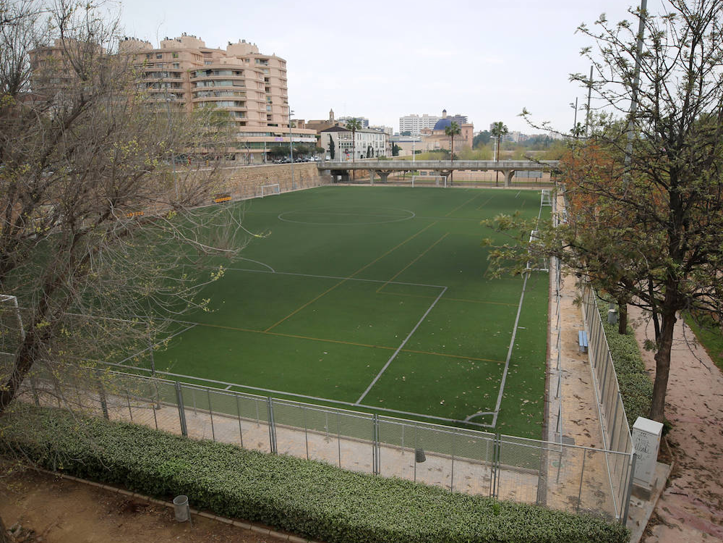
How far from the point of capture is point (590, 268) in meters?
12.6

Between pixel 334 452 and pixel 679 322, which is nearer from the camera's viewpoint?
pixel 334 452

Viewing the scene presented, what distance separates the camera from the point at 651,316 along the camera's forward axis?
1381 centimetres

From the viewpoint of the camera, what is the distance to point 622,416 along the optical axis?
11.4 metres

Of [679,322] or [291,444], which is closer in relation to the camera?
[291,444]

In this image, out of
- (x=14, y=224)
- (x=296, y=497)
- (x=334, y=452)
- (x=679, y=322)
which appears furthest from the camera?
(x=679, y=322)

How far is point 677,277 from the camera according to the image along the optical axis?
11.8 meters

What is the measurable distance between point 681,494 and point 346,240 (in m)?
31.9

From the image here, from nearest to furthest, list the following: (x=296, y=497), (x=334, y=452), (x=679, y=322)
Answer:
(x=296, y=497) → (x=334, y=452) → (x=679, y=322)

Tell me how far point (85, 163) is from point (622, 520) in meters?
12.3

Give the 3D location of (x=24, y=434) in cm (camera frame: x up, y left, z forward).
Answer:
(-345, 715, 1077)

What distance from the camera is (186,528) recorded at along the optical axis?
10.9 meters

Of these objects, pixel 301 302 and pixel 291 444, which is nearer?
pixel 291 444

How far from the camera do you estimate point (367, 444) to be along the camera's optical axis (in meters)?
13.0

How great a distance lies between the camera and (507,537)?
9.67m

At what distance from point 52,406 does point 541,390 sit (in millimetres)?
14051

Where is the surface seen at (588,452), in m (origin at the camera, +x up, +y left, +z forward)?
(-3.88, -4.87, 11.45)

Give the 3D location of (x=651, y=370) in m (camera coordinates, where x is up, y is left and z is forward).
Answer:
(-3.40, -10.01, 18.44)

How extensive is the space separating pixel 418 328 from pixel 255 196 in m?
51.5

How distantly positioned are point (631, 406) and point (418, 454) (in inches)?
261

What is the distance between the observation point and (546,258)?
13.7m

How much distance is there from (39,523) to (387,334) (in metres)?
13.9

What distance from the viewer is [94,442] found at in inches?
478
